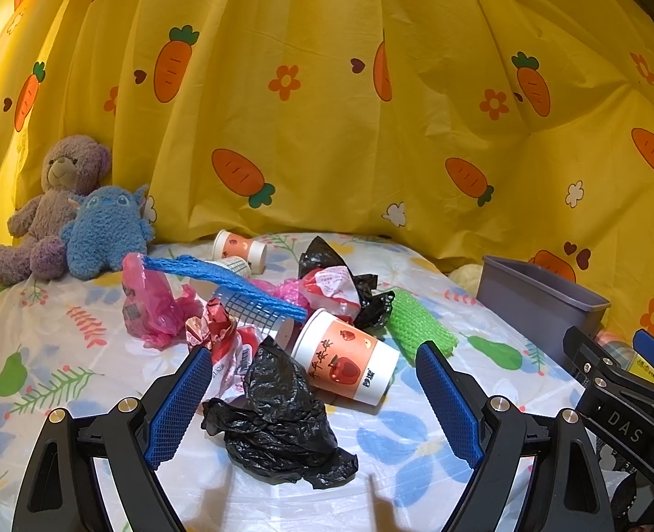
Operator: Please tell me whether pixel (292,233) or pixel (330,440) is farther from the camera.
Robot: pixel (292,233)
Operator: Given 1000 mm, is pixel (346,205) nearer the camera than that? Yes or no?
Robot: yes
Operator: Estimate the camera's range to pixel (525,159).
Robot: roughly 595 mm
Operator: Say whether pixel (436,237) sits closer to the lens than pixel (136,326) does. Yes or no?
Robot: no
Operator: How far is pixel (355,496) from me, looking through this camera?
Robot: roughly 145 mm
